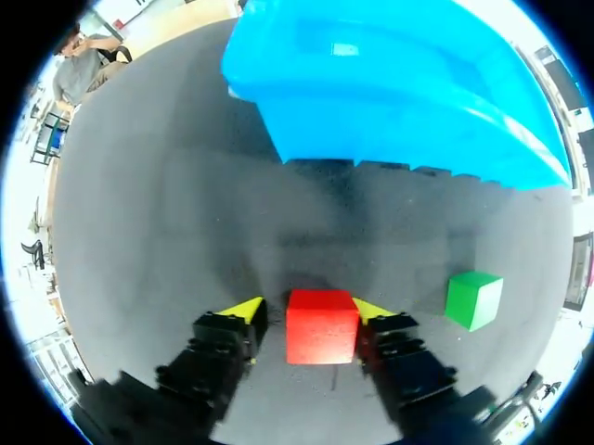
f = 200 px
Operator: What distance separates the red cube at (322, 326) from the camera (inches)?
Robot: 2.8 in
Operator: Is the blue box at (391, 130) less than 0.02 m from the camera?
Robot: No
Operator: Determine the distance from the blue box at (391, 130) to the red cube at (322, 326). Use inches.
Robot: 3.0 in
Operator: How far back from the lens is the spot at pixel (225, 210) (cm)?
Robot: 9.8 cm
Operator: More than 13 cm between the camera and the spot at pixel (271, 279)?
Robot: No
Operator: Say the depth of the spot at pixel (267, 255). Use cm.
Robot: 9.8 cm
